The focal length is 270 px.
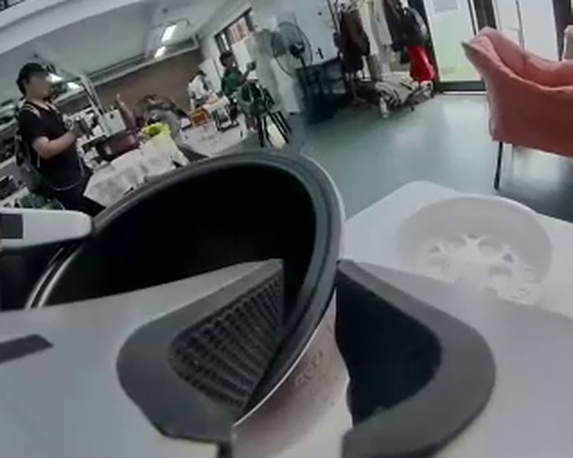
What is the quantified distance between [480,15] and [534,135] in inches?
72.57

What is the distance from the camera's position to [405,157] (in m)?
1.975

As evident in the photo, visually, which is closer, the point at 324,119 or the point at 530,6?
the point at 530,6

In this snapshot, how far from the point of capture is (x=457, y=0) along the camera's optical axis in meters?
1.734

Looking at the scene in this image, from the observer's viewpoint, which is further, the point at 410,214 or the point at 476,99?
the point at 476,99

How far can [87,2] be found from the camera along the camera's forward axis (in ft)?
6.714

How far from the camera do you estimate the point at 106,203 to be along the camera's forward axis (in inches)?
62.66

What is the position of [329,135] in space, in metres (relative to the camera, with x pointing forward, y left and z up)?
(2.861, -0.477, 1.017)

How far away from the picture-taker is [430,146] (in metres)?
1.935

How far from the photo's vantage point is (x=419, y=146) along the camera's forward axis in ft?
6.545

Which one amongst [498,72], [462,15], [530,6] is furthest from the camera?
[462,15]

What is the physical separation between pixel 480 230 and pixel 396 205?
0.164 metres

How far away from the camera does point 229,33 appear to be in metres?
4.863

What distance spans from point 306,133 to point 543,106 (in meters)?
2.629

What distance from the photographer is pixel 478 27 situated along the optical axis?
177.5 cm

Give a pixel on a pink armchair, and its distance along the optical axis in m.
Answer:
(537, 88), 0.797 m

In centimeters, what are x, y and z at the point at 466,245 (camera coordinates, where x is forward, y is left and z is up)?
(35.7, -25.4, -3.8)

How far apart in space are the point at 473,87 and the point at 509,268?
305.2 centimetres
